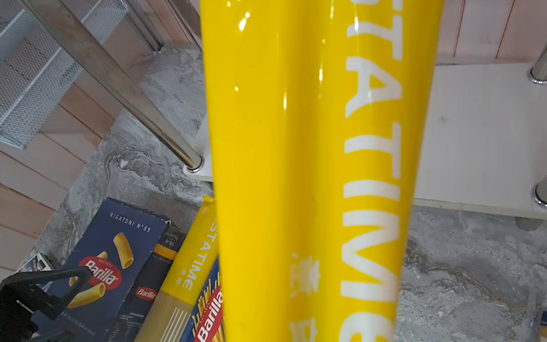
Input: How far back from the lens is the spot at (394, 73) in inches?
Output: 2.4
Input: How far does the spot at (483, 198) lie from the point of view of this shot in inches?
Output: 12.6
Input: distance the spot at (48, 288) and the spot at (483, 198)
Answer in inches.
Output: 21.8
